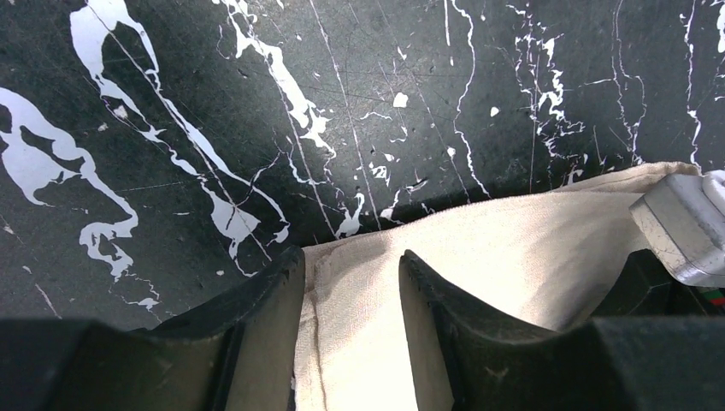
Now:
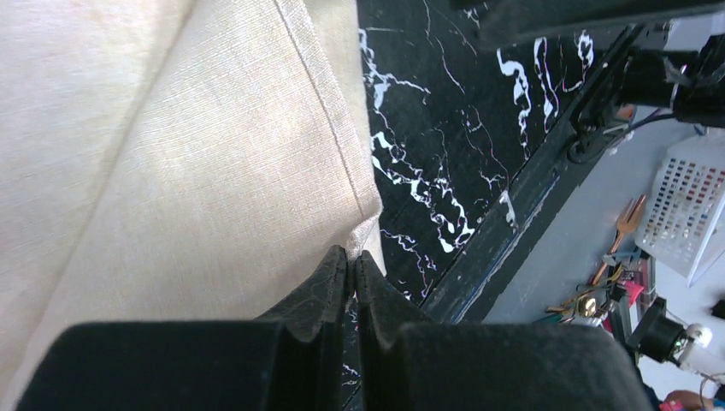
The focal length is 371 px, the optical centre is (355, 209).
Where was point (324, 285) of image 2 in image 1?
on the gripper
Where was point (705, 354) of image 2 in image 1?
out of view
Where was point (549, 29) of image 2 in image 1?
moved
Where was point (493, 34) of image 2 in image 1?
moved
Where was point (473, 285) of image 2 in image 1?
out of view
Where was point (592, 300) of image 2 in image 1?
out of view
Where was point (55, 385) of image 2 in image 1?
on the gripper
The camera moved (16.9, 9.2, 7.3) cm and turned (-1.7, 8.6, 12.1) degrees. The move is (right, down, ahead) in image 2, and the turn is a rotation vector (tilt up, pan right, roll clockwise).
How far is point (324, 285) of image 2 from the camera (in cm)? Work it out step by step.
In image 1: it moves with the camera, so can't triangulate
Depth by eye ≈ 10.0 cm
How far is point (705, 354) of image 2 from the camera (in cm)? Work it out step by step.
In image 1: out of view, so can't triangulate
Depth by eye ≈ 84.4 cm
